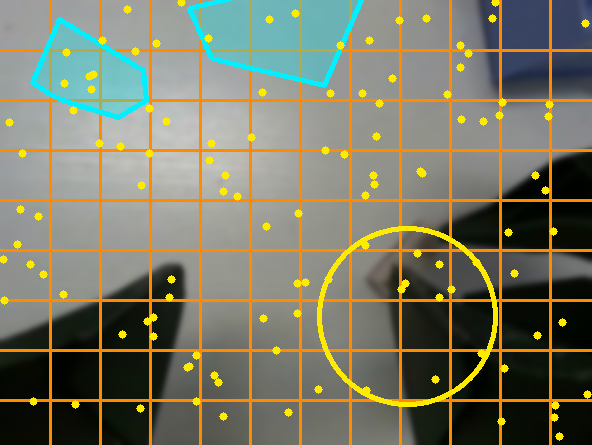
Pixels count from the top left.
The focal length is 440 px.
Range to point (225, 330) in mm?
about 241mm
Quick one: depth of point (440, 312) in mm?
about 100mm
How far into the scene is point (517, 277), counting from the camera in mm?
about 316mm
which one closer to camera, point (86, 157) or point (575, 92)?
point (86, 157)
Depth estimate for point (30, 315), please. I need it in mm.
about 209mm
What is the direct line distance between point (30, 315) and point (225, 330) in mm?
about 95mm
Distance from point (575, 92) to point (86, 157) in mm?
about 360mm
